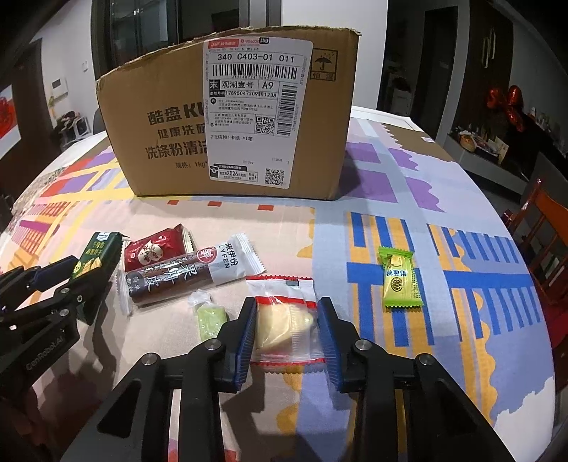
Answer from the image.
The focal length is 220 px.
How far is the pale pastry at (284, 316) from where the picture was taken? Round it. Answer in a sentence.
It's about 11 centimetres away.
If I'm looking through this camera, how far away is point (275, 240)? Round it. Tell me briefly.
Estimated at 17 centimetres.
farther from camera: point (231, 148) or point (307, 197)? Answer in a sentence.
Point (307, 197) is more distant.
